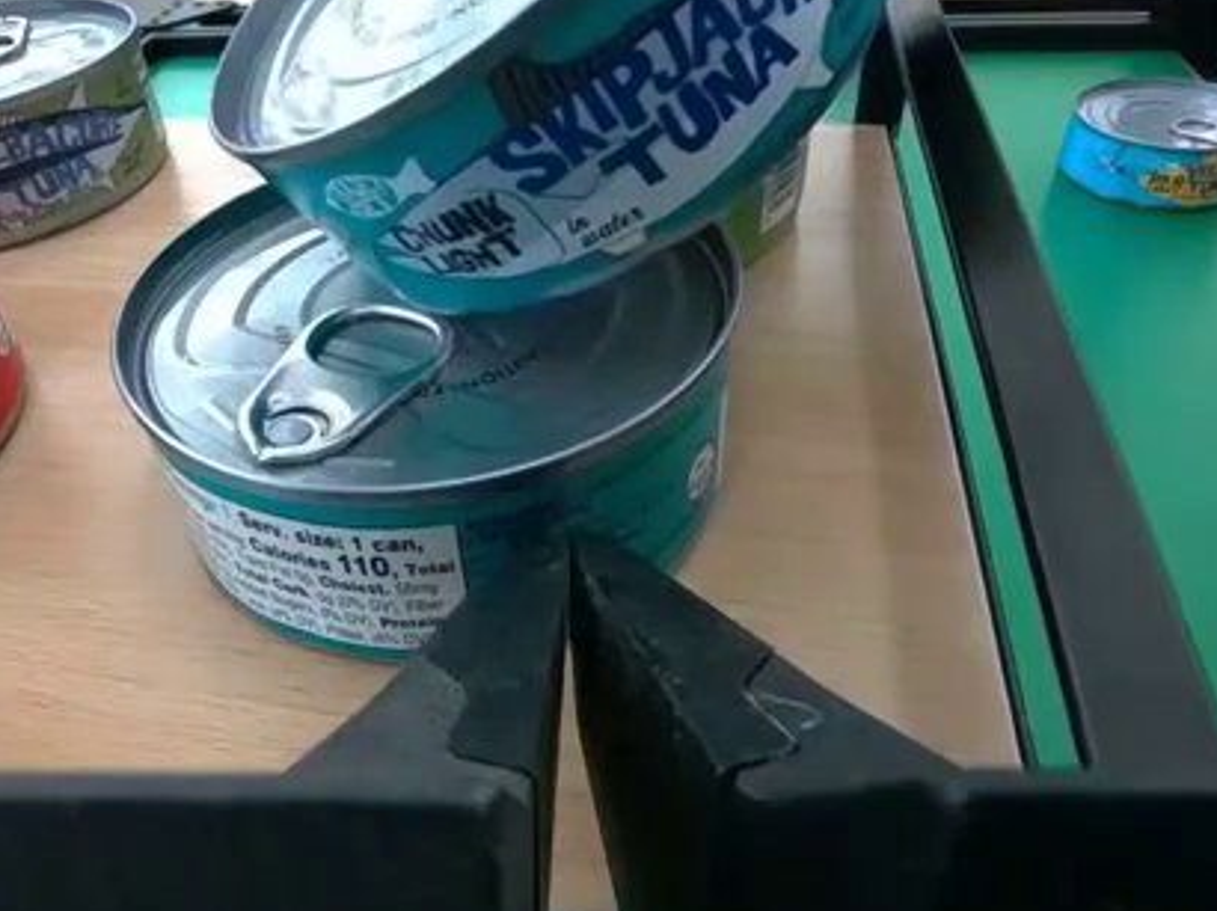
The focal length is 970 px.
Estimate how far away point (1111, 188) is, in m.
0.46
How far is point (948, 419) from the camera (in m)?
0.15
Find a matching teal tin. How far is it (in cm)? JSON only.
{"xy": [422, 455], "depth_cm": 10.9}
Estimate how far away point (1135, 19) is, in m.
0.61
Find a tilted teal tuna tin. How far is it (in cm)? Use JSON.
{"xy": [541, 66], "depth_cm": 8.7}
